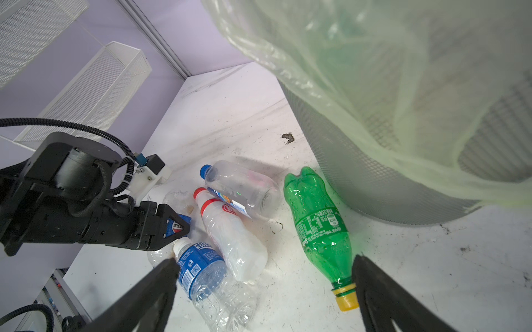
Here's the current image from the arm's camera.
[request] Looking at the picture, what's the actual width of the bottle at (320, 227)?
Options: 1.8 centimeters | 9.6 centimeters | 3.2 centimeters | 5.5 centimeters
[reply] 5.5 centimeters
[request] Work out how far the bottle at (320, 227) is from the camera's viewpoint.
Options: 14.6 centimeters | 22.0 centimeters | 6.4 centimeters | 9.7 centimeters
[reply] 22.0 centimeters
